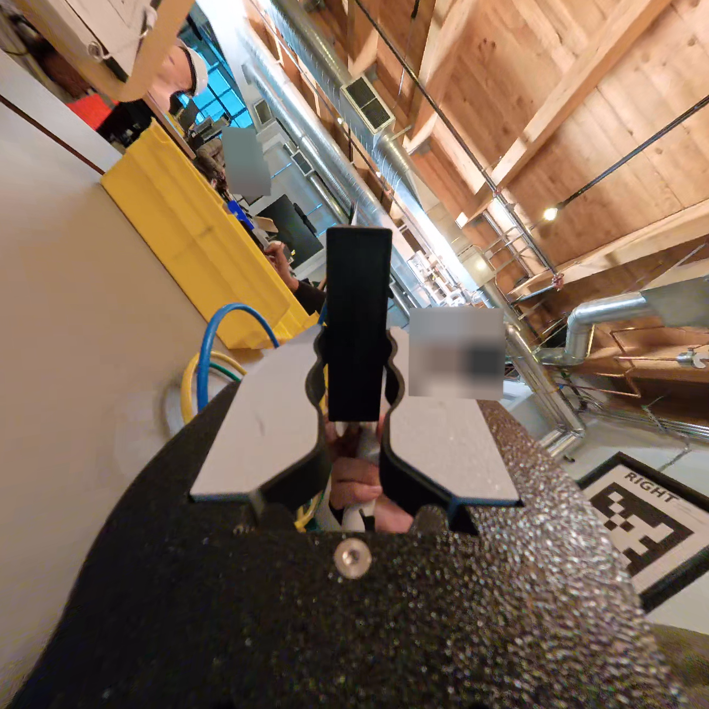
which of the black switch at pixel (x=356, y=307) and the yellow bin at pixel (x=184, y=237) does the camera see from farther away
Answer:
Probably the yellow bin.
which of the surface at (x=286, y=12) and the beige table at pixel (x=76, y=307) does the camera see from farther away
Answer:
Probably the surface at (x=286, y=12).
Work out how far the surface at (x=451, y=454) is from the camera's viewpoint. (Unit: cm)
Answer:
The surface at (x=451, y=454) sits about 7.1 centimeters away.
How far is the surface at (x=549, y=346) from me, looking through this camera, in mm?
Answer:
I'd estimate 3807 millimeters.
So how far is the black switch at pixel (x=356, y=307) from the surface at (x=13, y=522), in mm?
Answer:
roughly 140 millimeters
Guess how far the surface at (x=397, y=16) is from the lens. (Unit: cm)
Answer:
Roughly 329.7 centimeters from the viewpoint.
